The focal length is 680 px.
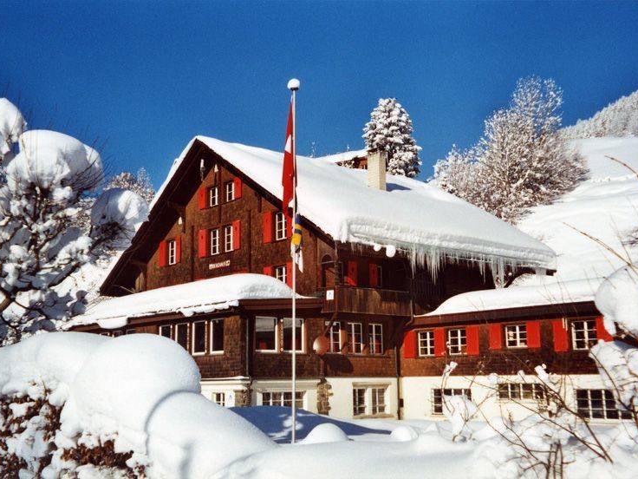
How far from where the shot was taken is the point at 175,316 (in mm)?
22817

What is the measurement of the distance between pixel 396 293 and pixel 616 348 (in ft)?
66.9

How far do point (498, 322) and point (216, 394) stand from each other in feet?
31.0

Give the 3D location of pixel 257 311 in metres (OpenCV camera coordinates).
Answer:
(-1.91, 2.27, 21.34)

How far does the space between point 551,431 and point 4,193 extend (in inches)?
411

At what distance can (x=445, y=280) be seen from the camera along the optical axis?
2601cm

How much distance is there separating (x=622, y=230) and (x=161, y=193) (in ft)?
88.1

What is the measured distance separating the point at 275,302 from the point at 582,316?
921 centimetres

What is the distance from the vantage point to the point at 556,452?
3.48 meters

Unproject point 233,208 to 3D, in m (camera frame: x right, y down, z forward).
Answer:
(-3.24, -1.17, 25.83)

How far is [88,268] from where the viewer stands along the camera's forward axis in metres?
54.8

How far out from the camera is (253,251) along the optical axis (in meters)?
24.9

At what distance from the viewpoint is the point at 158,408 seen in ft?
16.7

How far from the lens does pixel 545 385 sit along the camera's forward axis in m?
3.57

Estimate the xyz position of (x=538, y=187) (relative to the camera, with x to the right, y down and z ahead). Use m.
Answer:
(17.28, -4.06, 53.78)

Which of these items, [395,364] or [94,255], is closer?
[94,255]

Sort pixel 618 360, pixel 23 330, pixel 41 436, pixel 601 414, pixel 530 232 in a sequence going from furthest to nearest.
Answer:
1. pixel 530 232
2. pixel 601 414
3. pixel 23 330
4. pixel 41 436
5. pixel 618 360

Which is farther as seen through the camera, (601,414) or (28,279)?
(601,414)

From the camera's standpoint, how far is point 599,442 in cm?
339

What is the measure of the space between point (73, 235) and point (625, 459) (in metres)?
11.0

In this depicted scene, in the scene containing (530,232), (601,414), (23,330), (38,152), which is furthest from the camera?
(530,232)

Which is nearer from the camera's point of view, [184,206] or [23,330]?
[23,330]

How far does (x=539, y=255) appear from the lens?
27800 millimetres
